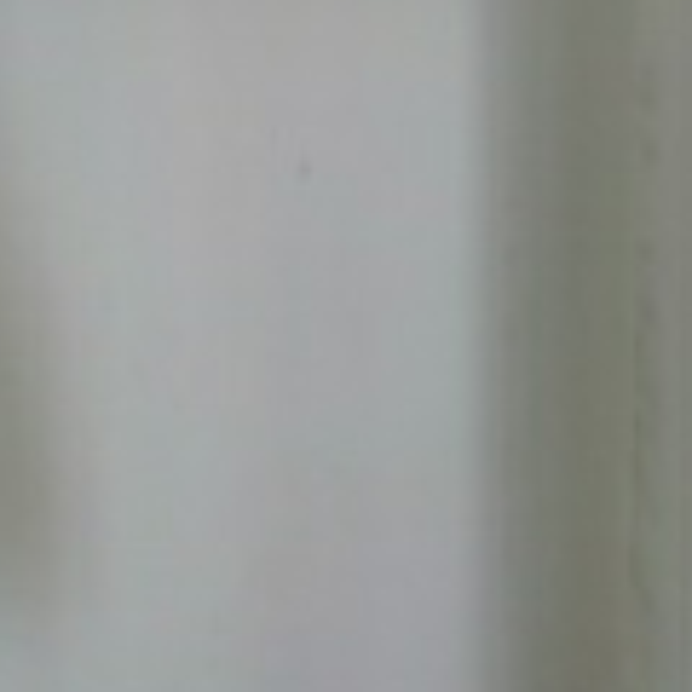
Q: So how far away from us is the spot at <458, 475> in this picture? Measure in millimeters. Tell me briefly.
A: Close to 201 millimetres.
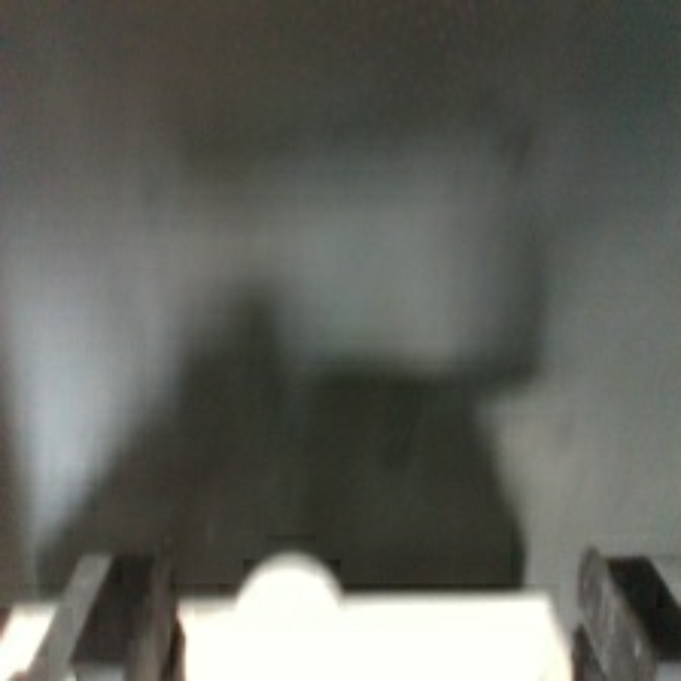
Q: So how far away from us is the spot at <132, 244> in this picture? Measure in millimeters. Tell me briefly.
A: Close to 88 millimetres.
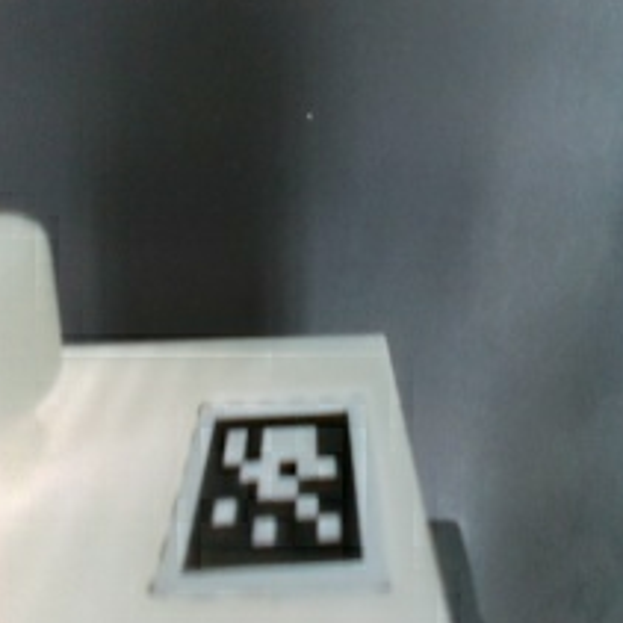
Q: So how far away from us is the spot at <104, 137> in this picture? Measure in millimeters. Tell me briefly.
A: Close to 111 millimetres.
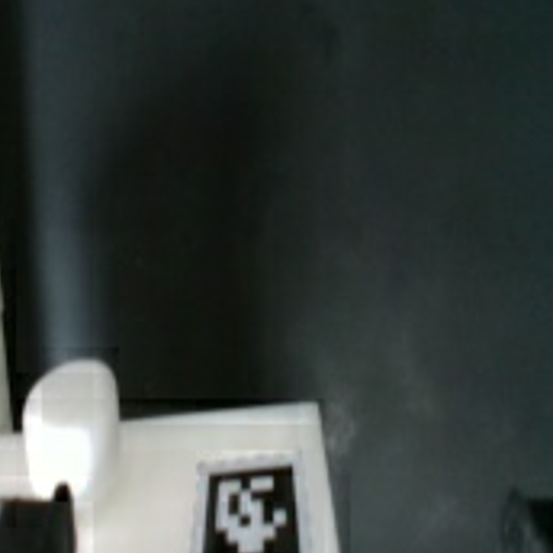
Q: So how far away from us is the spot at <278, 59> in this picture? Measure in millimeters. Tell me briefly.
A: Close to 167 millimetres.
